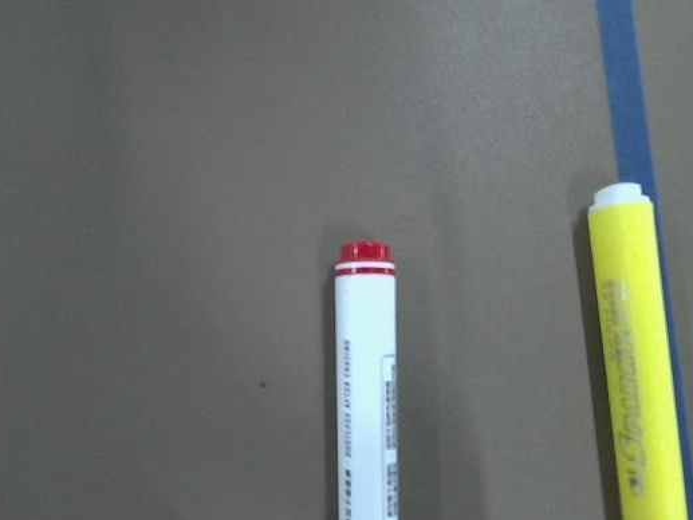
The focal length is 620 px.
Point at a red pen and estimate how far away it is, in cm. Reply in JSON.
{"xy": [366, 444], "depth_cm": 15.2}
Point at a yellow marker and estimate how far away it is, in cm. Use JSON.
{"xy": [642, 414], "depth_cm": 15.3}
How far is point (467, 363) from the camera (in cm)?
16.7
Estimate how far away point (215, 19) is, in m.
0.173
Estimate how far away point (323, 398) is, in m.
0.168
